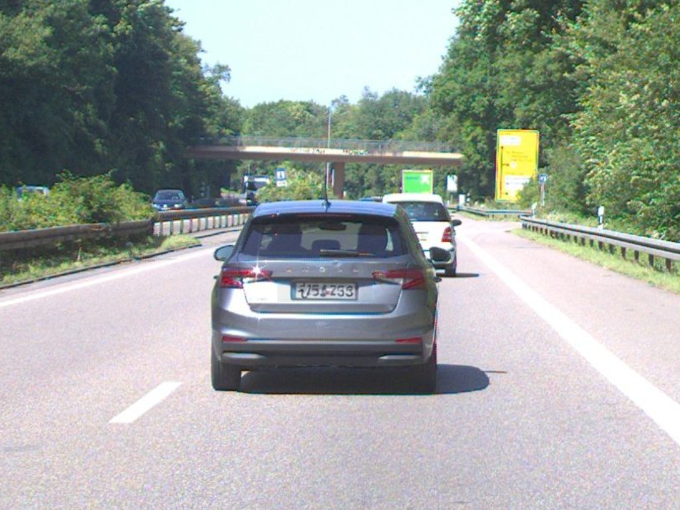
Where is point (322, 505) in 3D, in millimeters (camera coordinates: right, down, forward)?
(-86, 1207, 14047)

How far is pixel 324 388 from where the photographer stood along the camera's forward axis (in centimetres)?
2260

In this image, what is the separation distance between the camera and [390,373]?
2030 cm

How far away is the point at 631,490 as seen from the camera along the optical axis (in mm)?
14877

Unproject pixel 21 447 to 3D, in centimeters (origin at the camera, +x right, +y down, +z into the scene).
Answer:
(-189, 113, 1721)

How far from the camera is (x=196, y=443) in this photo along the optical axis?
56.7ft

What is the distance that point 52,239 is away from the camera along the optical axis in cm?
5246

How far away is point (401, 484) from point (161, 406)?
5.44 m

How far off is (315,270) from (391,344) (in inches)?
29.2

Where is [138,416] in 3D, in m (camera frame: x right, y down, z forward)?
(-1.35, 1.08, 19.49)

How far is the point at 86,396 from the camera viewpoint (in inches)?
841

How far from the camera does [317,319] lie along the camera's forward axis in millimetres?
20288

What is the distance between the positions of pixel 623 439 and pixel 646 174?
177ft

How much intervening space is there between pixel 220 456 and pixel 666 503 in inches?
132

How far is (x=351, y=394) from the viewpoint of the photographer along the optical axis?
21.8m

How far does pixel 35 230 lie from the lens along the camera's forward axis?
1968 inches
